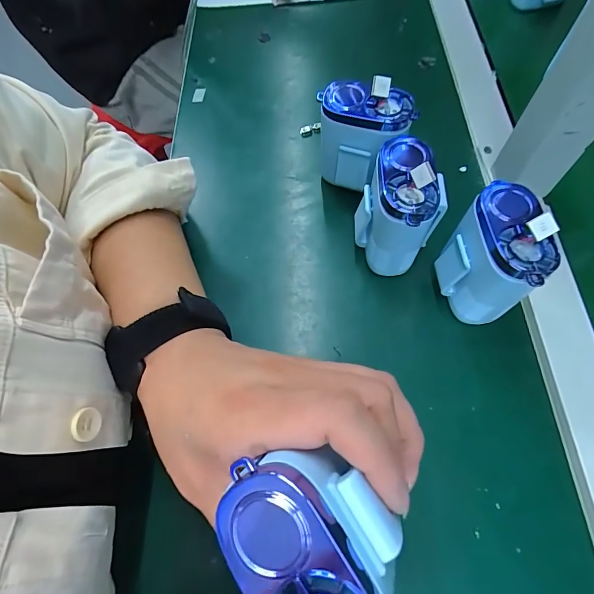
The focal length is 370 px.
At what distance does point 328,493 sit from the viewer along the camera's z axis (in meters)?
0.121

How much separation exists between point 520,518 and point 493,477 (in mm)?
25

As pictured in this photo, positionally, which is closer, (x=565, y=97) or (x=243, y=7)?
(x=565, y=97)

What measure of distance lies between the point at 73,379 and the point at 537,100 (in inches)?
13.33

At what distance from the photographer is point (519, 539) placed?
0.221 m

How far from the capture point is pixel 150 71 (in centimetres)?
64.0

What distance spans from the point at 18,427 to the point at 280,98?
0.372 m

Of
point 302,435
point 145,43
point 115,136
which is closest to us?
point 302,435

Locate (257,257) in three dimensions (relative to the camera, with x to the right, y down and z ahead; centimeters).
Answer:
(-3.4, -3.4, 31.5)

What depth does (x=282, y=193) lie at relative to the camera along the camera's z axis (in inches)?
13.30

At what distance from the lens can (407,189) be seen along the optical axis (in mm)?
235

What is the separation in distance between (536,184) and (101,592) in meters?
0.386

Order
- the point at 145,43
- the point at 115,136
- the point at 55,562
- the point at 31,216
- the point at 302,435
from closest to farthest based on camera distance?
the point at 302,435, the point at 55,562, the point at 31,216, the point at 115,136, the point at 145,43

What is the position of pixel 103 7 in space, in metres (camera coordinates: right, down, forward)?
(-0.321, -0.480, 0.608)

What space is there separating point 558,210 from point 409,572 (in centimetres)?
32.9

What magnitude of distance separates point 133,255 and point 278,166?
6.83 inches

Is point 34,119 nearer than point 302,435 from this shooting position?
No

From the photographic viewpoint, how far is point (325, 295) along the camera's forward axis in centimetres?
29.3

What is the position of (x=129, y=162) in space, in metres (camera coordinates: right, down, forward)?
(-0.123, -0.098, 0.269)

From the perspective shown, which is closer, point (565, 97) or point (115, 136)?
point (565, 97)

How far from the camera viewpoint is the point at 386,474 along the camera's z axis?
5.02 inches

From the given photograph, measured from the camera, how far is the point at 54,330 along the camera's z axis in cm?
16.7

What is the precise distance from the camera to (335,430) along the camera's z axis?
12.4cm
